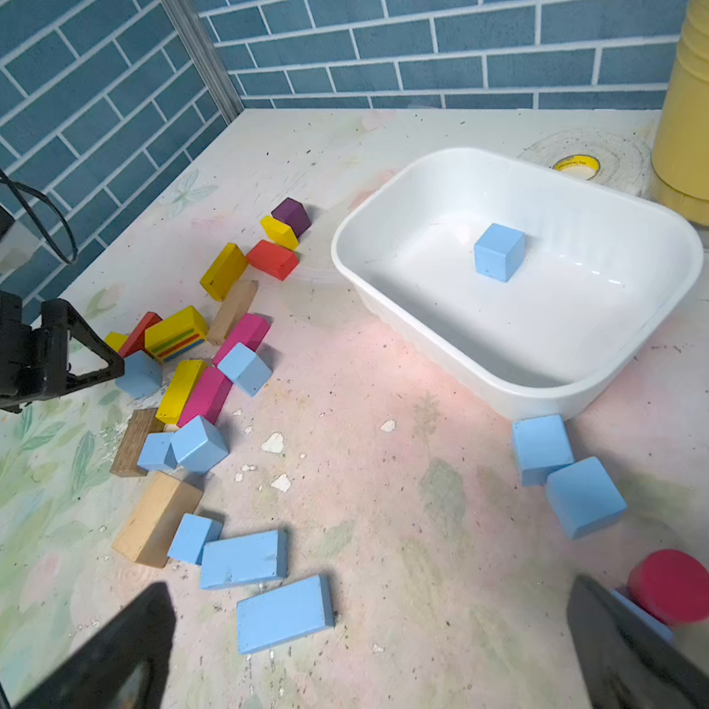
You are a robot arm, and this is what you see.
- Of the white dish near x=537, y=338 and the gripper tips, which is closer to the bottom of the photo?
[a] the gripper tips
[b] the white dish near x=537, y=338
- [a] the gripper tips
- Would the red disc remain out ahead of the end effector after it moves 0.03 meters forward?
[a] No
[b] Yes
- [b] Yes
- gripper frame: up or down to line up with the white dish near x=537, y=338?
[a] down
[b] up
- [a] down
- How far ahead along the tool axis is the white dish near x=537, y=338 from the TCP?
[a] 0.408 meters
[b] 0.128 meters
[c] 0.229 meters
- [c] 0.229 meters
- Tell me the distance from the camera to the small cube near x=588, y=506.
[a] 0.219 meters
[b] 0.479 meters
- [a] 0.219 meters
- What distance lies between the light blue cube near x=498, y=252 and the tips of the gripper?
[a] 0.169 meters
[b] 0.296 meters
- [b] 0.296 meters
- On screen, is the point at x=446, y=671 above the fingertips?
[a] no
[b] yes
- [a] no
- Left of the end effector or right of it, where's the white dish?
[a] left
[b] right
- [b] right
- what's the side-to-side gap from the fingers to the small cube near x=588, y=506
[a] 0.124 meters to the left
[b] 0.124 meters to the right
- [b] 0.124 meters to the right
